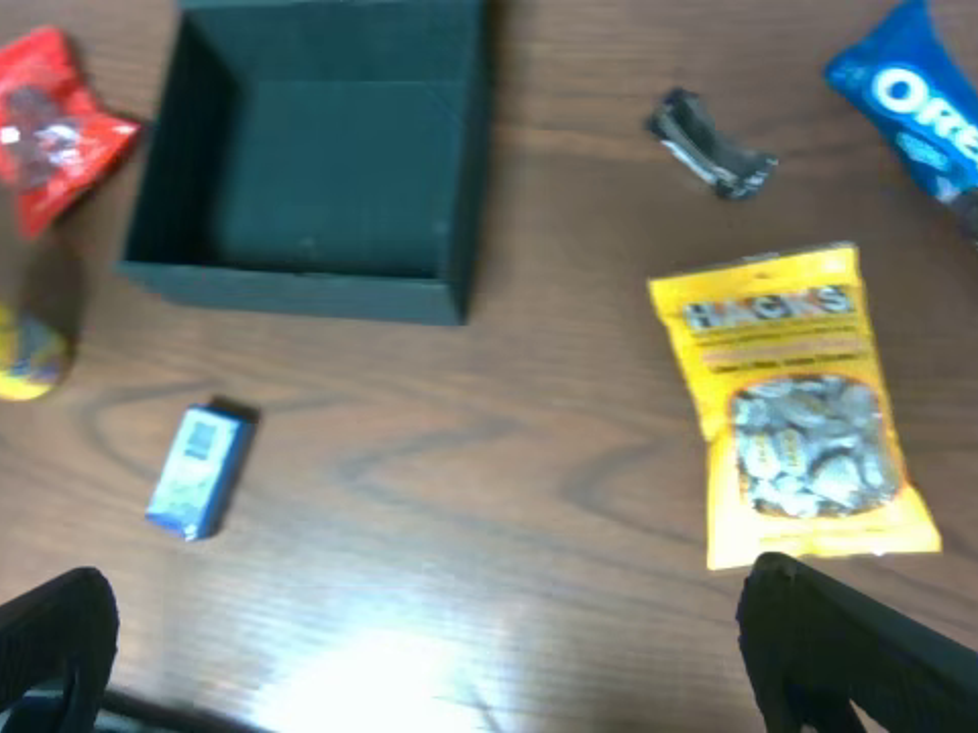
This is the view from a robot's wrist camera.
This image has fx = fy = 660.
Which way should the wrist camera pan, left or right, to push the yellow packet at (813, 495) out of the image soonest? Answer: Left.
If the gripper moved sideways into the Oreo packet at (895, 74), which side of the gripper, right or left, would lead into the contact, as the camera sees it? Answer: Right.
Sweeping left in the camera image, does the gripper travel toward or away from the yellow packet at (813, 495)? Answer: Away from.
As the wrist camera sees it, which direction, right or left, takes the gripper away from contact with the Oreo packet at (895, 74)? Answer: Left.
